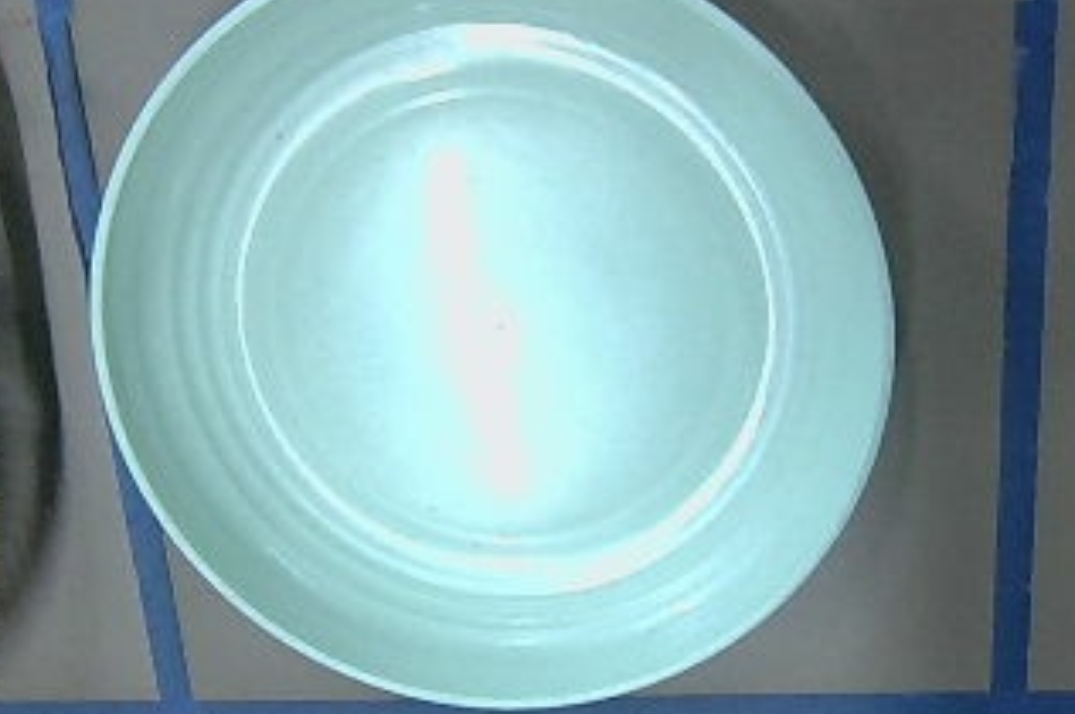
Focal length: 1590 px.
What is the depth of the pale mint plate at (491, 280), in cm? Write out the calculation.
True span: about 19.6 cm
Opposite edges: (93, 319), (889, 319)
Apparent span = 889 - 93 = 796 px
Distance = focal length * true span / apparent span = 1590 * 19.6 / 796 = 39.2 cm
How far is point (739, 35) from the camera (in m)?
0.357
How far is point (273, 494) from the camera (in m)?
0.420
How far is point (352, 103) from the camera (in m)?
0.383
